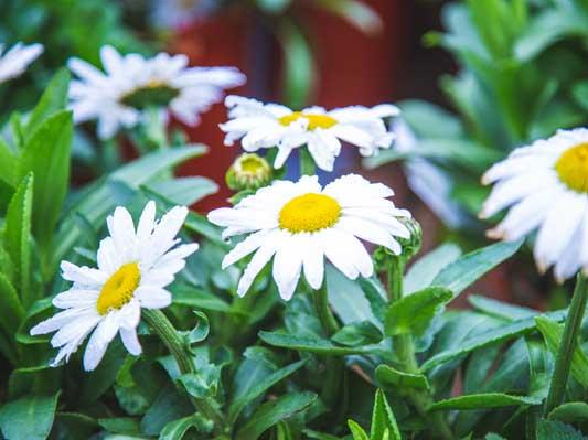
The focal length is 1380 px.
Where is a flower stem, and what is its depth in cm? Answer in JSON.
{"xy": [568, 342], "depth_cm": 44.1}
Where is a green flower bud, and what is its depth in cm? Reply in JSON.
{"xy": [248, 173], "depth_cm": 50.6}
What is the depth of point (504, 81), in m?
0.76
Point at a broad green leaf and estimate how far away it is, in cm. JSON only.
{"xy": [105, 197], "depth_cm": 59.7}
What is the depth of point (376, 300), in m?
0.49
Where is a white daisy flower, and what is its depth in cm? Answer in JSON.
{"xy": [311, 229], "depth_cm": 44.3}
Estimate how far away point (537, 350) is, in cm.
50.0
